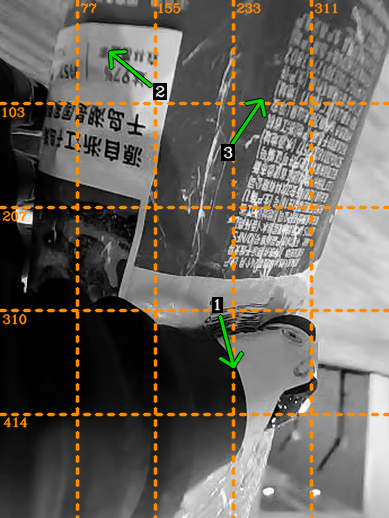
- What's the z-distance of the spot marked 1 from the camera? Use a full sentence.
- The distance from the camera to the spot marked 1 is 7.2 cm.
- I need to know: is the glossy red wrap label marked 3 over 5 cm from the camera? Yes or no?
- yes
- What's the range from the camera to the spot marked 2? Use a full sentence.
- The depth of the spot marked 2 is 7.0 cm.
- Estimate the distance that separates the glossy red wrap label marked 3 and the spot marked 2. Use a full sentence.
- In the real scene, the glossy red wrap label marked 3 and the spot marked 2 are separated by 3.4 cm, point to point.
